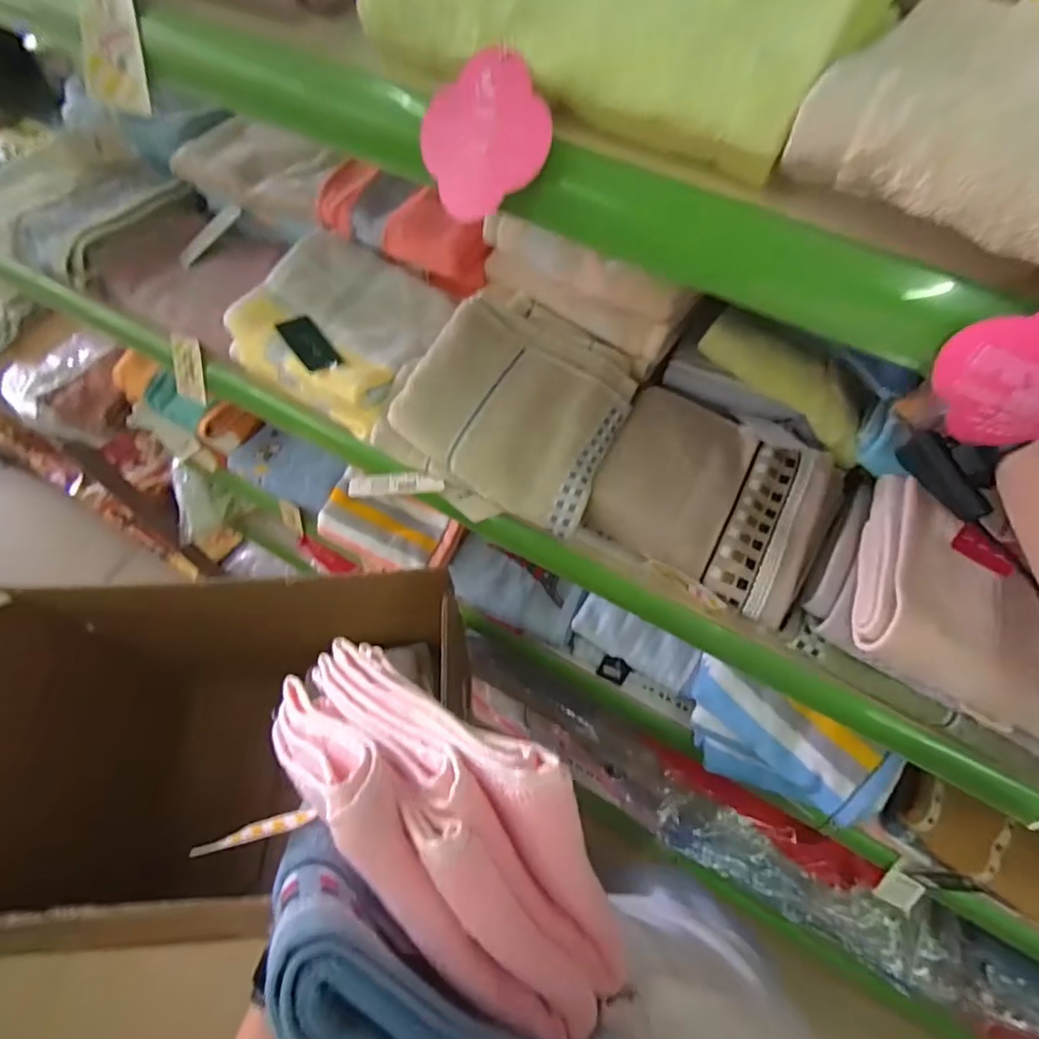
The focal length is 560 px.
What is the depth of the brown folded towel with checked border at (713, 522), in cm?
46.8
